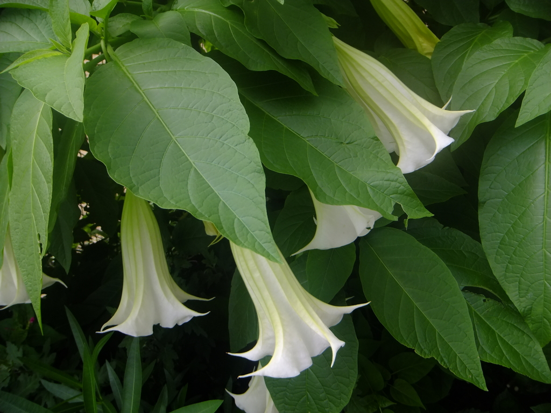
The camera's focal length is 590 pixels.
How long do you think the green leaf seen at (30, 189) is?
8.6 inches

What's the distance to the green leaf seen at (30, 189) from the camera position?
21.7 inches

